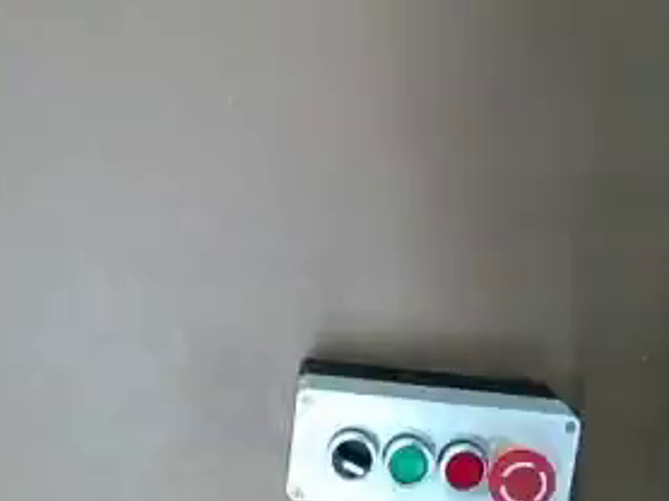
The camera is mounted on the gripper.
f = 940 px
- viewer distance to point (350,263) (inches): 23.8
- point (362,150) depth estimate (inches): 23.4
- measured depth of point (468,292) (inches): 24.1
